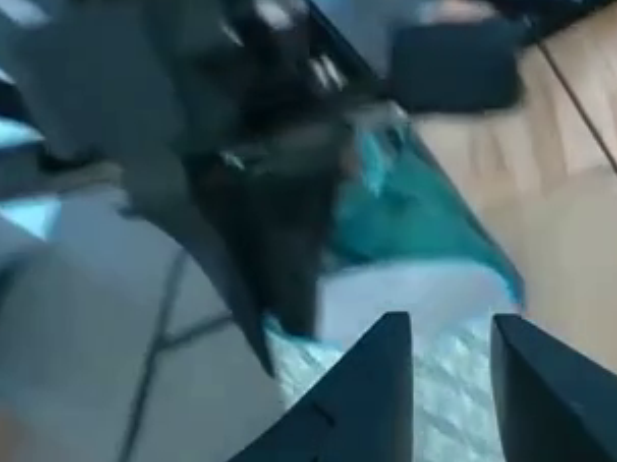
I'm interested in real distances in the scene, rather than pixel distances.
Pixel [125, 251] and pixel [613, 314]: distance?
That's roughly 3.03 m.

Depth-wise, which is further back, pixel [613, 314] or pixel [125, 251]?
It's pixel [125, 251].

Is pixel [174, 269] or is pixel [188, 70] the farther one from the camera?
That's pixel [174, 269].

Compute the depth difference, pixel [29, 273] minus pixel [192, 43].
Just about 3.77 m.

Are the camera and pixel [241, 424] separated by more than 3 m? Return a boolean.
False

How much is the distance from pixel [174, 269] to pixel [29, 273]?
roughly 1.50 m

